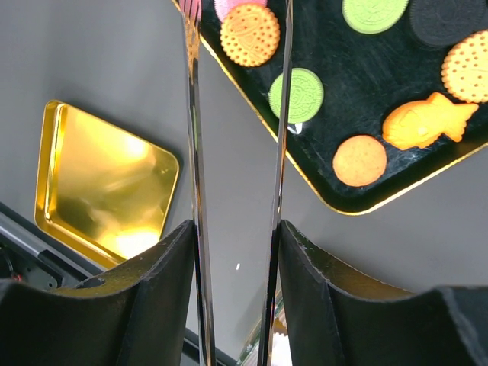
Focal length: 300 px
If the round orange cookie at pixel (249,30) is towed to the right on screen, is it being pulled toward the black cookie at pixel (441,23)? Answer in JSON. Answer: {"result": "yes"}
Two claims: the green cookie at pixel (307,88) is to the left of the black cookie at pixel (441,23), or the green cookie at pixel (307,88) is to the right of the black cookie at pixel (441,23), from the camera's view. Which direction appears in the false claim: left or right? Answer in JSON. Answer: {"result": "right"}
